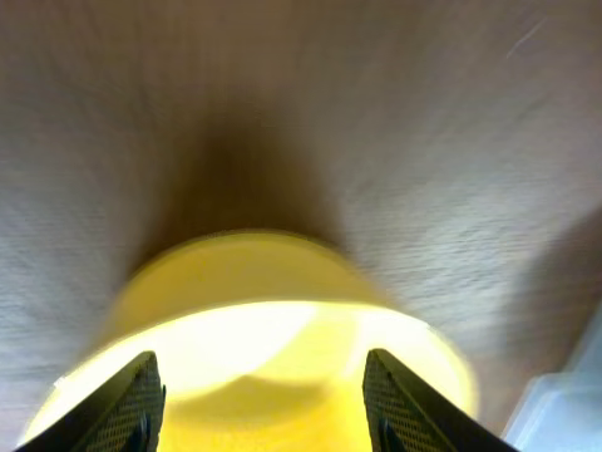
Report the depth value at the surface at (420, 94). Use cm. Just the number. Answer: 11.8
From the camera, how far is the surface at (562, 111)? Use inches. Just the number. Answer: 5.1
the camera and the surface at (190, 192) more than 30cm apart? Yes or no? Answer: no
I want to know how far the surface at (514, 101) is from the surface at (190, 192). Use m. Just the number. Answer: 0.100
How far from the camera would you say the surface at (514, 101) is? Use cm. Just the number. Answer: 12.5
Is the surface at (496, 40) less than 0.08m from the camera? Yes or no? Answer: no
